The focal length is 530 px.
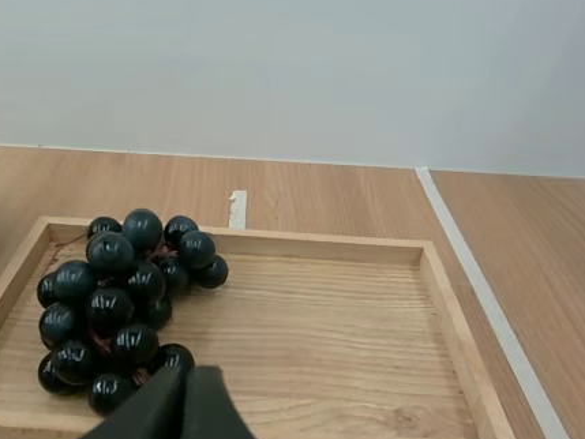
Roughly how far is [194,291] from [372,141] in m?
0.241

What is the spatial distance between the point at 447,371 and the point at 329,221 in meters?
0.159

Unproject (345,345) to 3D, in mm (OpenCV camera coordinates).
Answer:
(29, 69, 290)

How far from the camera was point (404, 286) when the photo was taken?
1.107 feet

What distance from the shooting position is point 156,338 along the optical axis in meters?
0.233

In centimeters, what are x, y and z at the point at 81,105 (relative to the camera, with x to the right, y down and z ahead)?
(-18.5, -9.9, 45.2)

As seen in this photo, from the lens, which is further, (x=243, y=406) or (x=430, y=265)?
(x=430, y=265)

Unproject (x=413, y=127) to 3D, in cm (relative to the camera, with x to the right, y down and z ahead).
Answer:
(10.5, -8.0, 47.8)

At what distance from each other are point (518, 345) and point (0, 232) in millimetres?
348

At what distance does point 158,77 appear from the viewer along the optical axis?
1.451ft

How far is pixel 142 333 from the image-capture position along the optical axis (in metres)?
0.228

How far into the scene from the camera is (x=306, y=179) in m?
0.464

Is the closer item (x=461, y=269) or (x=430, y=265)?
(x=430, y=265)

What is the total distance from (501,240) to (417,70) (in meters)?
0.154

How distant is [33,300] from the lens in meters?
0.292

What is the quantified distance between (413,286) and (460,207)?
0.133 metres

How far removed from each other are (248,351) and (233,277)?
0.202 ft

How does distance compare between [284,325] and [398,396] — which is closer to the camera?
[398,396]

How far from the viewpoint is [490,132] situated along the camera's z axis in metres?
0.484

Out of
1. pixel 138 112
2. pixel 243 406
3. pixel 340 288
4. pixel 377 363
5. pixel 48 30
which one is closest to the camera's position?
pixel 243 406

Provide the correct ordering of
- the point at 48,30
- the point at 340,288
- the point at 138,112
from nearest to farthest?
the point at 340,288
the point at 48,30
the point at 138,112

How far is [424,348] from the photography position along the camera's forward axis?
29.4 centimetres

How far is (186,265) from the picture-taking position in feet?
0.932
